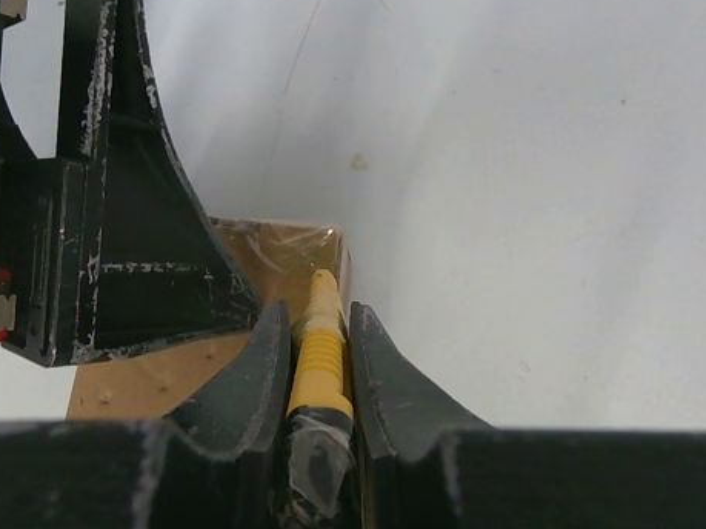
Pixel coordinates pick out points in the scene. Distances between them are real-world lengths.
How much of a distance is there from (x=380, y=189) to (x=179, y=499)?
0.24m

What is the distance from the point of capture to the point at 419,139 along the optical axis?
281 millimetres

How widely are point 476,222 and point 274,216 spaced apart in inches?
3.60

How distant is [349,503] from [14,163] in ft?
0.42

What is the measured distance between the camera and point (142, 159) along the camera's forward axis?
0.17 m

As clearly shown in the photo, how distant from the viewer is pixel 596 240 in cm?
26.2

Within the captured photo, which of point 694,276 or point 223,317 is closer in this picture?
point 223,317

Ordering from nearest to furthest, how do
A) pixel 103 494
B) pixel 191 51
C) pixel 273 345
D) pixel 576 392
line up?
pixel 103 494 < pixel 273 345 < pixel 576 392 < pixel 191 51

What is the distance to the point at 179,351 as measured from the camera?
0.707ft

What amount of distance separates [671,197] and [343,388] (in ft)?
0.72

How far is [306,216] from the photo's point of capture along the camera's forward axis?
10.90 inches

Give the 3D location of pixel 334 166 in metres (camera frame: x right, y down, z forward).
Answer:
(-0.009, -0.046, 0.282)

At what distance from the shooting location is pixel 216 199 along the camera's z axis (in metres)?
0.28

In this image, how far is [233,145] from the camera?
0.29 m

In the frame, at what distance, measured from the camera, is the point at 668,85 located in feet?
0.91

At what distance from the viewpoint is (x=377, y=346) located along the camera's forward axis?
0.370ft

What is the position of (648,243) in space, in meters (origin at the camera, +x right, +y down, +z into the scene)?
(0.125, -0.009, 0.259)

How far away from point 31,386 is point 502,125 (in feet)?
0.81

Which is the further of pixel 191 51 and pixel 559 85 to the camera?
pixel 191 51

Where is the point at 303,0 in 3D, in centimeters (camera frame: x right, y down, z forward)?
(-2.6, -13.7, 30.7)

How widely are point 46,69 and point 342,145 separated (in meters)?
0.17

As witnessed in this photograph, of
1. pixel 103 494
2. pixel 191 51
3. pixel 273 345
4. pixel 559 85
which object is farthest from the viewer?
pixel 191 51

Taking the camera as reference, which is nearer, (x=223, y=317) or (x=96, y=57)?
(x=96, y=57)
